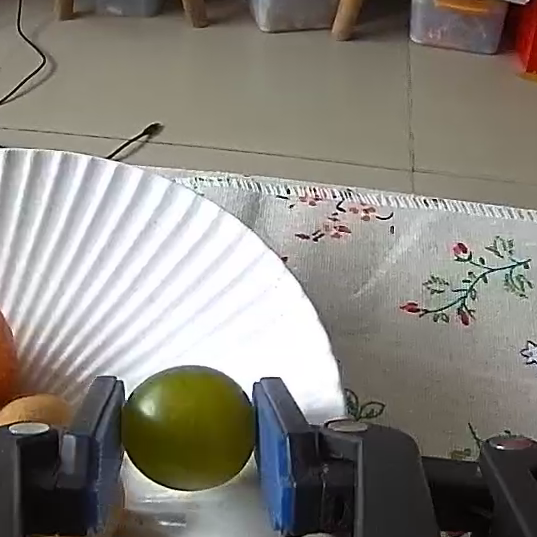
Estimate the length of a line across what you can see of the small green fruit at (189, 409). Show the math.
True size ≈ 2.3 cm
Opposite edges: (189, 366), (189, 491)
Size in pixels = 491 - 366 = 125 px
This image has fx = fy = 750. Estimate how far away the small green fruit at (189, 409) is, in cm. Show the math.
Depth = focal length × true size / size in pixels = 750 × 2.3 / 125 = 13.8 cm
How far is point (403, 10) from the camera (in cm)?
110.1
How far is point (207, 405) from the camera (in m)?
0.130
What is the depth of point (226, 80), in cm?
101.0
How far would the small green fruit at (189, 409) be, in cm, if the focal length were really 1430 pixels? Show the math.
Depth = focal length × true size / size in pixels = 1430 × 2.3 / 125 = 26.3 cm
